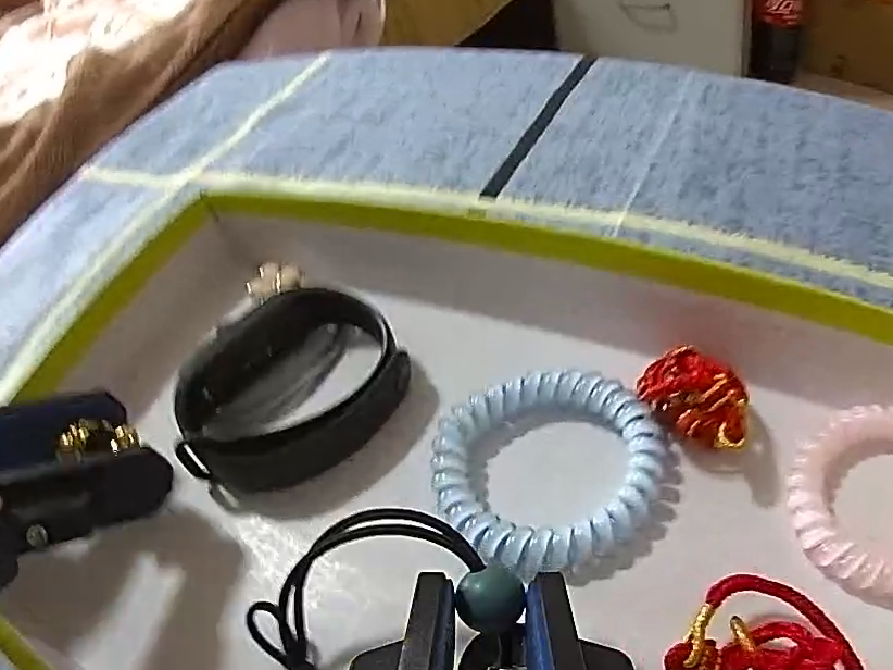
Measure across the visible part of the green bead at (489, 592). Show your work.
True size ~ 1.2 cm
Edges: (489, 565), (489, 633)
Size in pixels = 633 - 565 = 68 px
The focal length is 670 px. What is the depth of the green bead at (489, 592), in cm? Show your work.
Distance = focal length * true size / size in pixels = 670 * 1.2 / 68 = 11.8 cm
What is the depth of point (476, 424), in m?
0.161
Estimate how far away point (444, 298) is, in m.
0.192
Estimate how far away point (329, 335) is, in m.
0.193
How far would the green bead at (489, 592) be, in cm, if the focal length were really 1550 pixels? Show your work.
Distance = focal length * true size / size in pixels = 1550 * 1.2 / 68 = 27.4 cm
